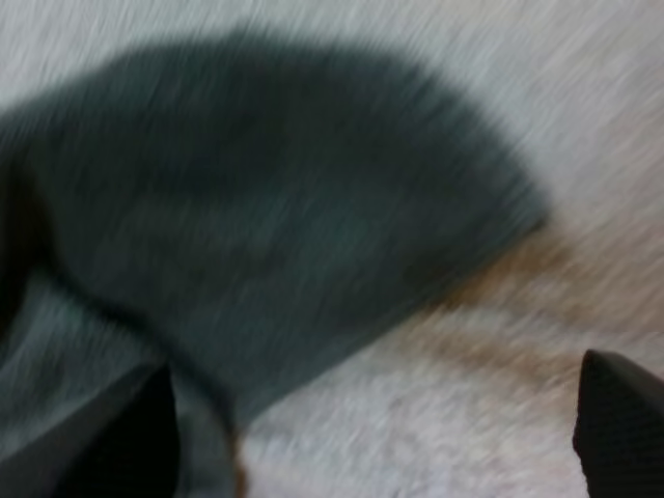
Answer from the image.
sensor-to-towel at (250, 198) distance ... 253 millimeters
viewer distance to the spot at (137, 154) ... 271 millimeters
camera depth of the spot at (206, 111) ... 260 millimeters
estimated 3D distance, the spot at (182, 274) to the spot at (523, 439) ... 146 millimeters
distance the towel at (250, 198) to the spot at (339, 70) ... 61 millimeters
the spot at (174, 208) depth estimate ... 264 millimeters
